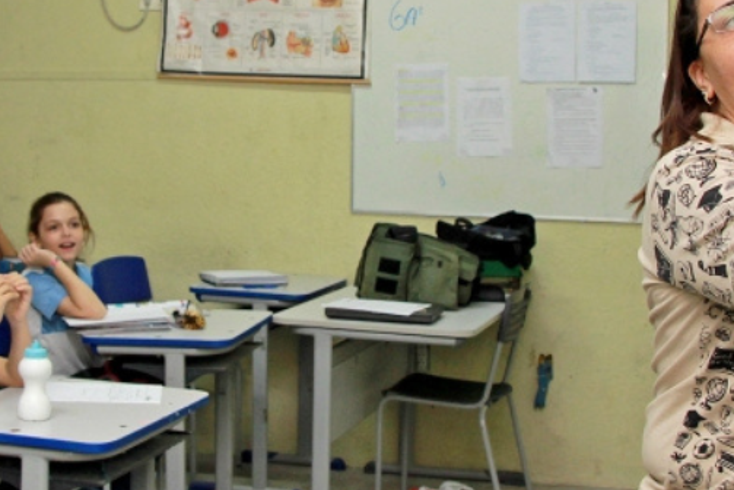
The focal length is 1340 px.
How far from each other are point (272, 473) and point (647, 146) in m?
1.91

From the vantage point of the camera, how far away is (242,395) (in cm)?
545

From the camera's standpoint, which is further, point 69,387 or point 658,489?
point 69,387

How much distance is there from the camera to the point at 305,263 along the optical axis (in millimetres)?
5392

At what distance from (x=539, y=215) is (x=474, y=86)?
0.55 metres

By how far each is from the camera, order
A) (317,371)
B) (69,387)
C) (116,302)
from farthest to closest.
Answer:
(116,302) > (317,371) > (69,387)

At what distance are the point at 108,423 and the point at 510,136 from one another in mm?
2661

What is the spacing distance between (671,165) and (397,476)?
161 inches

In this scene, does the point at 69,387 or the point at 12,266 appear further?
the point at 12,266

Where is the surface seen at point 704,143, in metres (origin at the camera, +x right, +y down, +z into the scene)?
(0.31, -0.09, 1.25)

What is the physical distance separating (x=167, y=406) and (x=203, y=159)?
8.57 feet

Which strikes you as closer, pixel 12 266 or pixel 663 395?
pixel 663 395

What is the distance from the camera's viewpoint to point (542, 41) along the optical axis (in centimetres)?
502

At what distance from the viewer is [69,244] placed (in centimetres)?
428

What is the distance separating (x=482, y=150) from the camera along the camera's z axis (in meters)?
5.11

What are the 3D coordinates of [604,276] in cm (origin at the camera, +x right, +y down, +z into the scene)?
(89, 12, 504)

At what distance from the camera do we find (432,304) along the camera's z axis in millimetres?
4483

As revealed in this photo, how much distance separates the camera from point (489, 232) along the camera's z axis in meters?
4.74

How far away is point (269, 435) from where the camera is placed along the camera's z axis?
5466mm

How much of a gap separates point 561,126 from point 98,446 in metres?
2.86

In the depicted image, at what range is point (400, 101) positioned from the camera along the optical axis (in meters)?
5.18

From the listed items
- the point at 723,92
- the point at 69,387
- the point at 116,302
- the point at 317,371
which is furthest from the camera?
the point at 116,302

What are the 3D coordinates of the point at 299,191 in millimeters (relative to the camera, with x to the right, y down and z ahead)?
(-271, -214, 5349)
